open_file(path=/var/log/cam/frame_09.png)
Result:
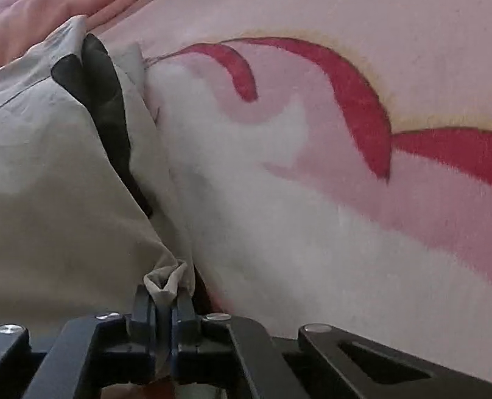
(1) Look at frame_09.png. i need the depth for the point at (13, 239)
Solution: 18.1 cm
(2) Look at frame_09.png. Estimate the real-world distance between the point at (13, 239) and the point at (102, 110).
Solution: 8.9 cm
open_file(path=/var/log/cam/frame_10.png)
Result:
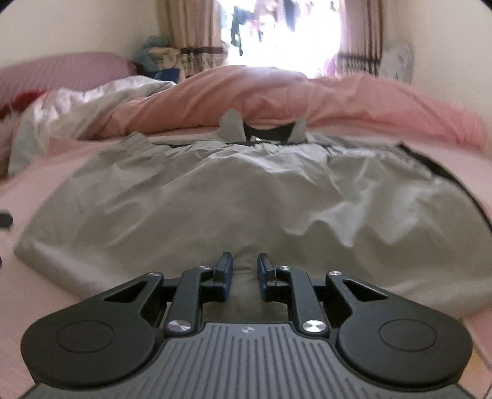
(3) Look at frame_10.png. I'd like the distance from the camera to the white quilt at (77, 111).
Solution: 56.4 cm
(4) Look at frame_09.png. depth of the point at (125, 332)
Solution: 9.8 cm
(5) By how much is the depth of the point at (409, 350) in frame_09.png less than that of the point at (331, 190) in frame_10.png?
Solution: 10.1 cm
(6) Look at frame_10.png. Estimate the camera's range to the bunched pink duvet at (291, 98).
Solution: 59.6 cm
